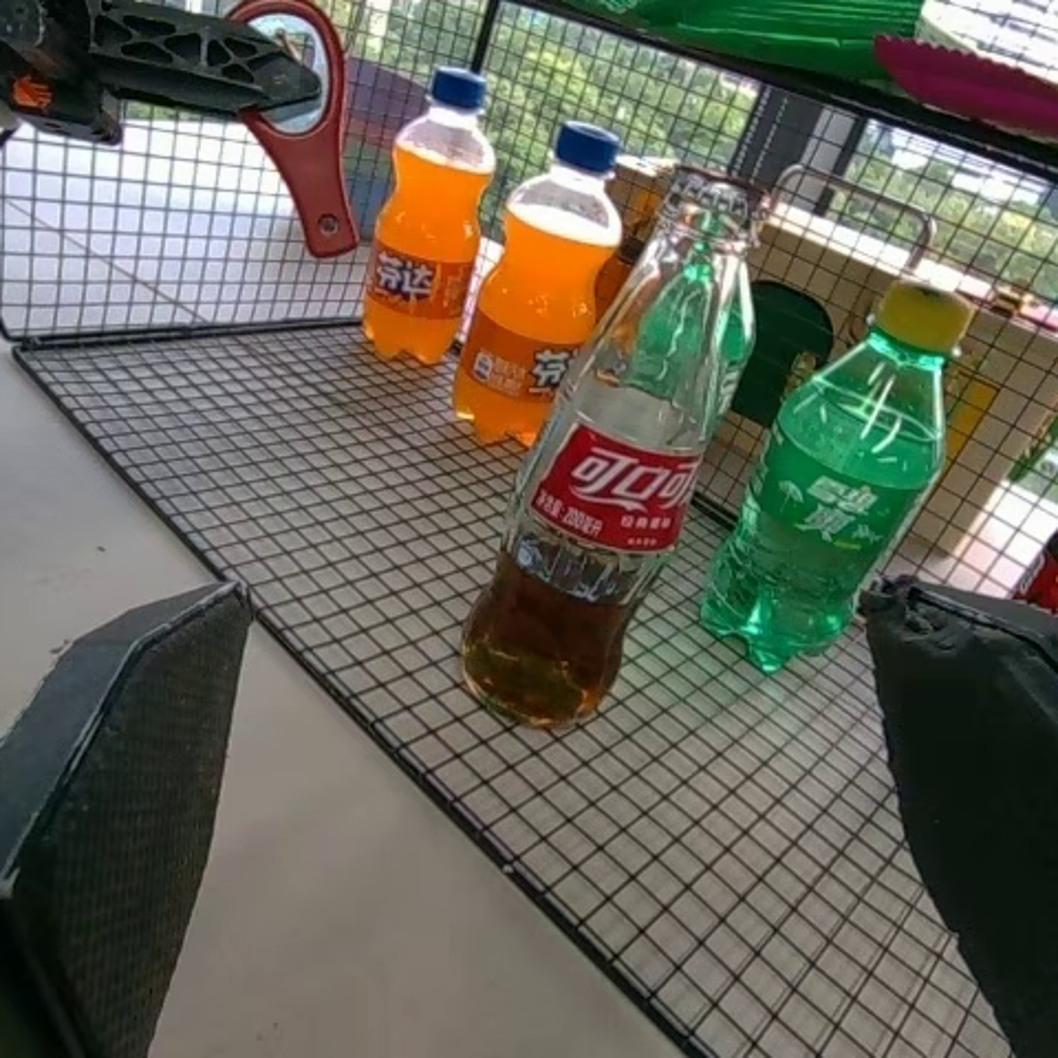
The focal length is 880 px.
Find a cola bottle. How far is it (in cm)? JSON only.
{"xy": [605, 483], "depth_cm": 25.4}
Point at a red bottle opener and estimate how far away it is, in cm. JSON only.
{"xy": [307, 155], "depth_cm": 32.5}
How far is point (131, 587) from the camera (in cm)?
29.9
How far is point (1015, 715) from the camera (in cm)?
7.2
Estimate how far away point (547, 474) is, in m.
0.262
